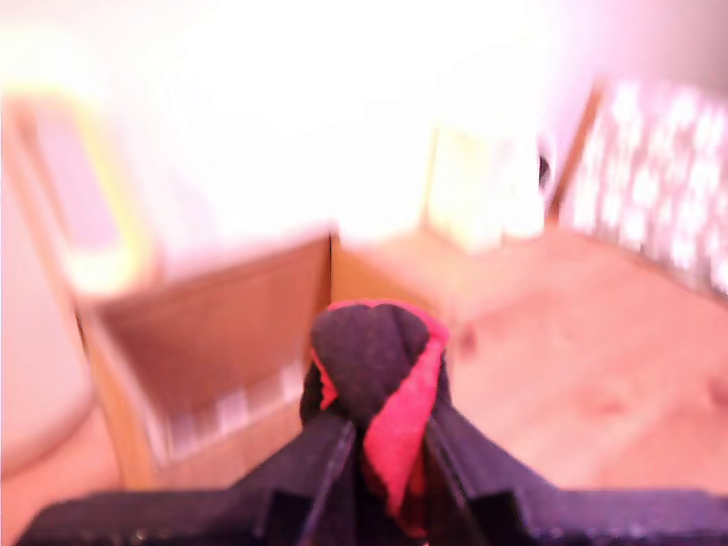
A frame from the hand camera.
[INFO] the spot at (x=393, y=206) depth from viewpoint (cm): 62.3
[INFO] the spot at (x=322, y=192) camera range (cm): 55.8
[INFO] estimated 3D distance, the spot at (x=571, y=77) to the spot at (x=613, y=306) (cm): 31.2
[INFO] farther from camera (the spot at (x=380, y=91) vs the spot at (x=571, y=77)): spot at (x=571, y=77)
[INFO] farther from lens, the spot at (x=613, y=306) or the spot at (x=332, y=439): spot at (x=613, y=306)
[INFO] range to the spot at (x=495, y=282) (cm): 67.9
